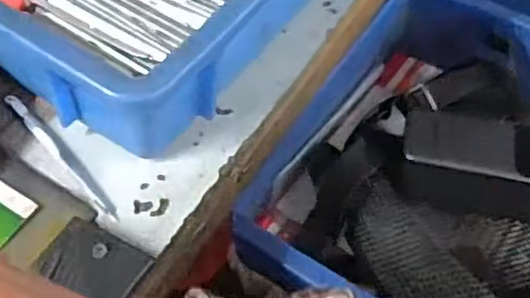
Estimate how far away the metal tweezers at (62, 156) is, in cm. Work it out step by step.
Opposite edges: (9, 94), (117, 219)
Physical span parallel to the image plane ≈ 9.2 cm
Span in pixels = √((117 − 9)² + (219 − 94)²) = 165 px
Focal length ≈ 680 px
Depth = focal length × physical span / span in pixels = 680 × 9.2 / 165 = 37.9 cm
